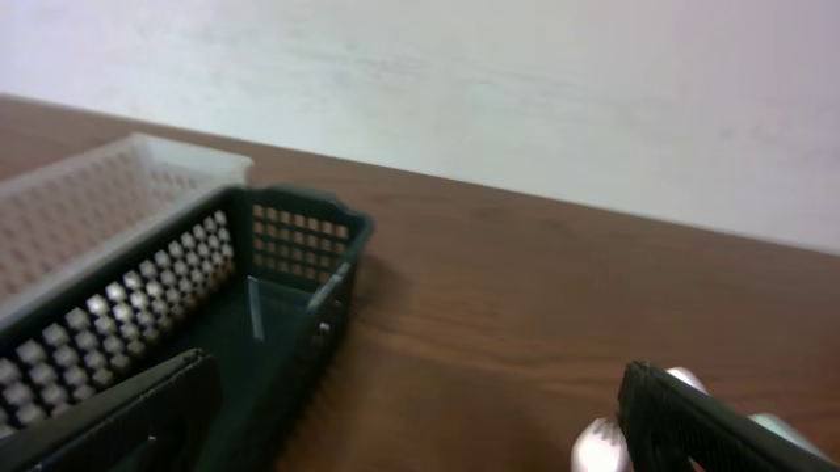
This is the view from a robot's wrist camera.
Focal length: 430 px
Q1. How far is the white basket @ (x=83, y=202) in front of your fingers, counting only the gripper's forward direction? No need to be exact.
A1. Roughly 25 cm

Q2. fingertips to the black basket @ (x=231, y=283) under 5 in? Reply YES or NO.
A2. NO

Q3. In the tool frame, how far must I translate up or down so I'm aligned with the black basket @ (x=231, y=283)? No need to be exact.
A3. Down: 11 cm

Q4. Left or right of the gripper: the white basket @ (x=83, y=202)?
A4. Left

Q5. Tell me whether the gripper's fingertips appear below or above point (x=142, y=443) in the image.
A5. Above

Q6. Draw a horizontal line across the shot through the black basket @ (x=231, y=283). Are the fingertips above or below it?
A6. Below

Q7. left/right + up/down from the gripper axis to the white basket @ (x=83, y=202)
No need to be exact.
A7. Left: 27 cm, then down: 5 cm

